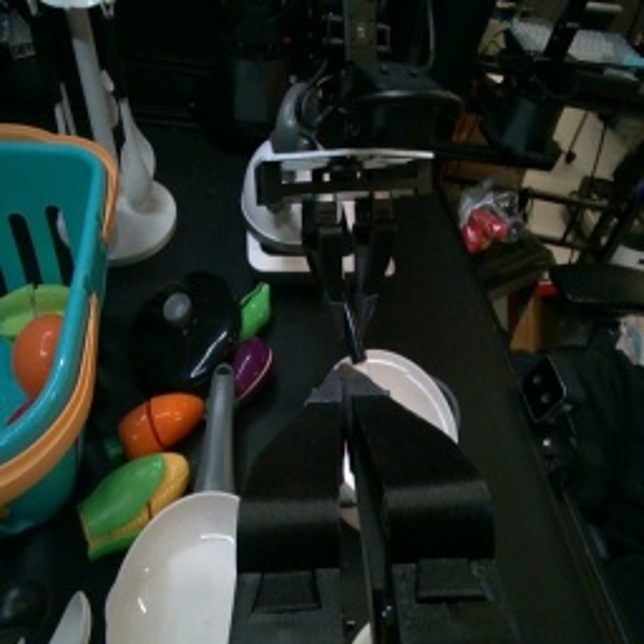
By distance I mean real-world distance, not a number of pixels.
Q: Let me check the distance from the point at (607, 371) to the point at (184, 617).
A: 0.532 m
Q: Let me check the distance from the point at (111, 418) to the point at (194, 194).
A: 0.262 m
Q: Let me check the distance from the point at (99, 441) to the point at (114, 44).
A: 0.275 m
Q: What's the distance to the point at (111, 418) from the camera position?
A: 0.333 m
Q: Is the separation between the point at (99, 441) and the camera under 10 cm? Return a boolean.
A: false
